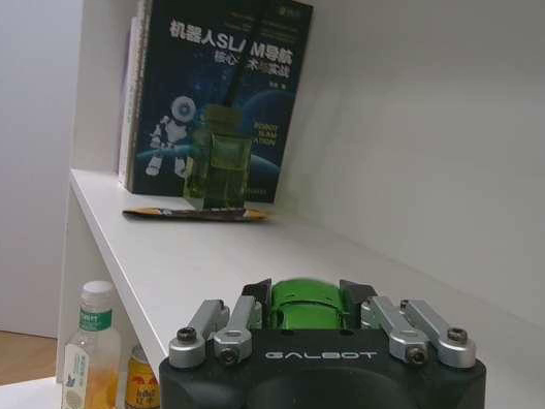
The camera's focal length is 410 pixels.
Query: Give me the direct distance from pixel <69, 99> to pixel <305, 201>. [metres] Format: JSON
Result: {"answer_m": 1.641}
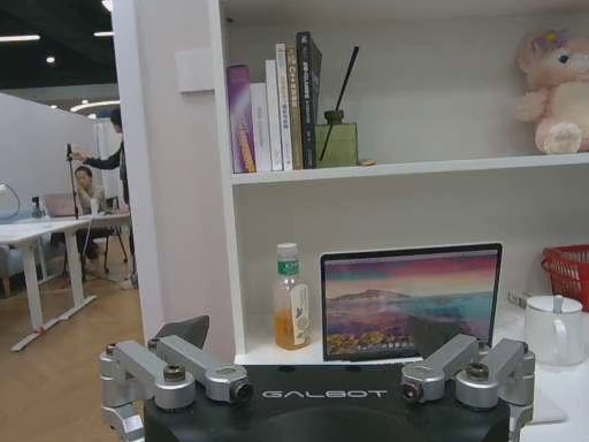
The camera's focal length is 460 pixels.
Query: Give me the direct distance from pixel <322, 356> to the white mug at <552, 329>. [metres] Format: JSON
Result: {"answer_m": 0.381}
